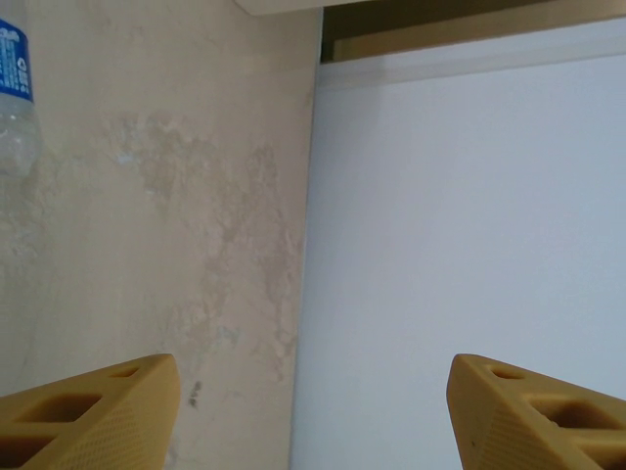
Tell me if the fingertips are on the left or right side of the bottle as seen in the image.
a. left
b. right

b

Would a leftward move of the gripper carry it toward the blue label?
a. No
b. Yes

b

